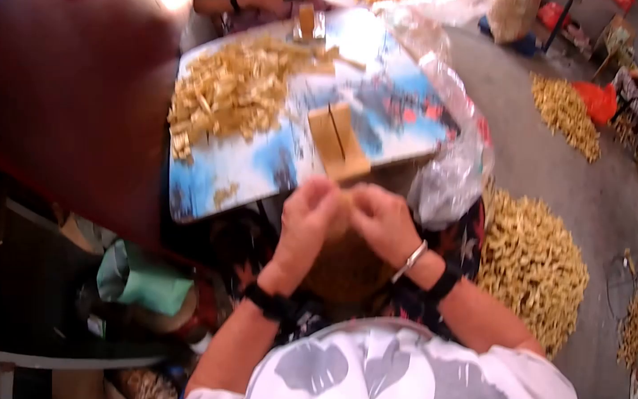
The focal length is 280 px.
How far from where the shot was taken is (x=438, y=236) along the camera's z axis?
19.01 inches

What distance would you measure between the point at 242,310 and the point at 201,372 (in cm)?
10.6

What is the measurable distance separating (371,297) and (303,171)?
44.5 centimetres

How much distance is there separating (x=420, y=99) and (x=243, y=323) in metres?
0.53

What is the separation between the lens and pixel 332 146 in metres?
0.47

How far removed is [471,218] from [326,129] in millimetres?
311

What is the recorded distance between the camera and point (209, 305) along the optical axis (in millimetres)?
764

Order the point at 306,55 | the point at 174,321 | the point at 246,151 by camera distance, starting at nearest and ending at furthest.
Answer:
1. the point at 246,151
2. the point at 306,55
3. the point at 174,321

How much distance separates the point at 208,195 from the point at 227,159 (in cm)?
8.1

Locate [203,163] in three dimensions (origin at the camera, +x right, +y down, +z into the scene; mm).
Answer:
(-226, -74, 507)

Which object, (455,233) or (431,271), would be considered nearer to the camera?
(431,271)

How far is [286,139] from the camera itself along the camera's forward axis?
0.51m

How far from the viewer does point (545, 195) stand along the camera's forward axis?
0.90 meters

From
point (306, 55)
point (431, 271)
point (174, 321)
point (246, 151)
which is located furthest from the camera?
point (174, 321)

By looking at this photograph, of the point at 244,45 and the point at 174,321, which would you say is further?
the point at 174,321

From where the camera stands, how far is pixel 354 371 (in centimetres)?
22.6

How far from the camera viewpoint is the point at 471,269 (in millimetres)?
434

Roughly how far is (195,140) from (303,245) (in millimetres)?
365

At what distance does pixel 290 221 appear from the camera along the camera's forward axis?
1.098 feet

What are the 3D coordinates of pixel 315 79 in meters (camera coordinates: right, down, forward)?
(-0.009, -0.268, 0.573)

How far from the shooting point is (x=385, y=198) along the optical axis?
13.73 inches

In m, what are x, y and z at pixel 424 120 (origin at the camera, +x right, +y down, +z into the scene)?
(0.209, -0.162, 0.511)

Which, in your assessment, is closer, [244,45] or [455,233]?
[455,233]
